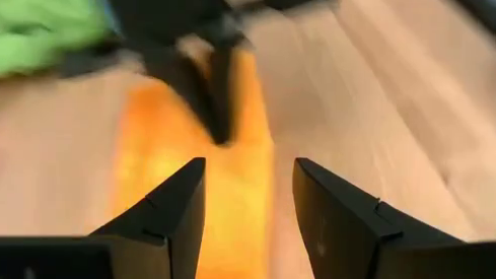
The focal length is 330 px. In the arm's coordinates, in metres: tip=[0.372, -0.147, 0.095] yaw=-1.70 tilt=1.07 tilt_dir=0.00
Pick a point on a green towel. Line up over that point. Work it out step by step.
Green towel: pixel (0, 35)
Spot straight below the gripper: (282, 269)
Gap right in the image ≈ -0.305 m
Gap up in the image ≈ 0.277 m
Image right, in the arm's axes = (cos(yaw), sin(yaw)) = (cos(-1.70), sin(-1.70)) = (-0.129, -0.992)
Image up, in the arm's axes = (-sin(yaw), cos(yaw)) = (0.992, -0.129)
Move = gap right · image right + gap up · image up = -0.305 · (-0.129, -0.992) + 0.277 · (0.992, -0.129) = (0.314, 0.267) m
New position = tip + move = (0.372, -0.147) + (0.314, 0.267) = (0.686, 0.120) m
Length of the move = √(0.314² + 0.267²) = 0.412 m
Already lined up (within 0.02 m)? 0.412 ≥ 0.02, so no
